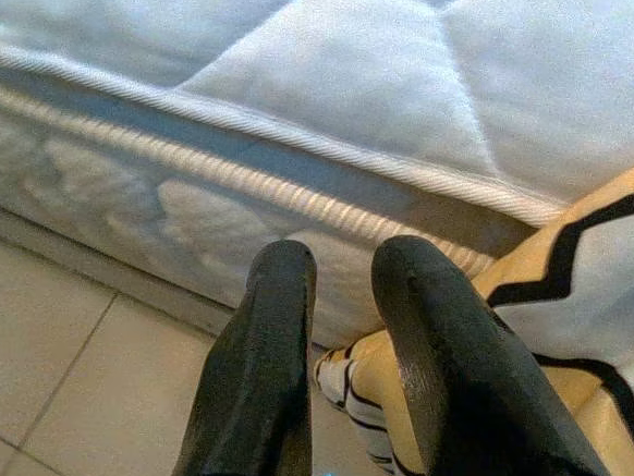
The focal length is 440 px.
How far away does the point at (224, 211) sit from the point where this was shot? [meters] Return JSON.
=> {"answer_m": 0.20}
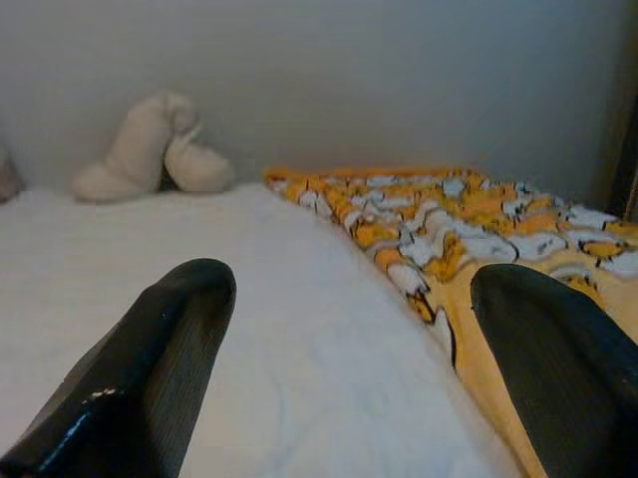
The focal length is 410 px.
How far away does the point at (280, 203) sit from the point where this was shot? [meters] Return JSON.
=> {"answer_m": 1.15}
